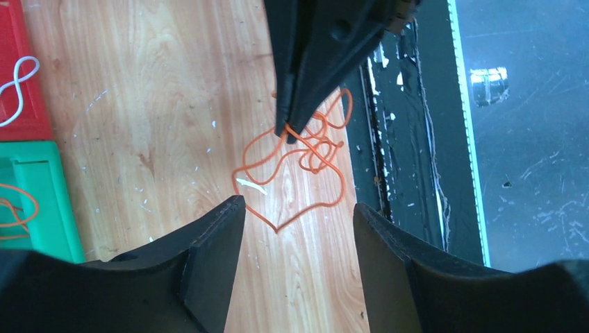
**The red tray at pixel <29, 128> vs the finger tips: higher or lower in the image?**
In the image, the red tray at pixel <29, 128> appears higher than the finger tips.

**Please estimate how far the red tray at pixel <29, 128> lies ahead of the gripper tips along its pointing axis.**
Roughly 79 mm.

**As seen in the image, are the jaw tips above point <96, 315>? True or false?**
True.

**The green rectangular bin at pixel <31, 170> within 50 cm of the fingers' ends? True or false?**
true

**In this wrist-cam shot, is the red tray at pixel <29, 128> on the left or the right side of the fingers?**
Left, no doubt.

